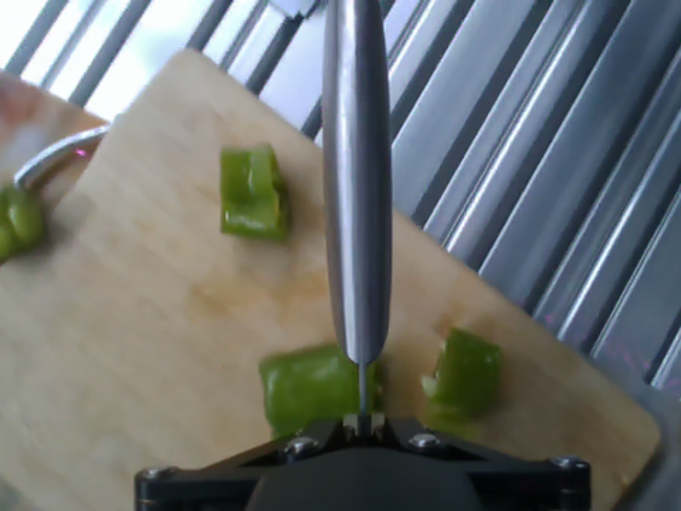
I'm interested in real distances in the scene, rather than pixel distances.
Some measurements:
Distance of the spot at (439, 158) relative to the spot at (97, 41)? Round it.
The distance is about 8 inches.
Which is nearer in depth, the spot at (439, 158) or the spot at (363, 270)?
Should be the spot at (363, 270).
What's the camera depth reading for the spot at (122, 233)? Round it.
14 inches or so.
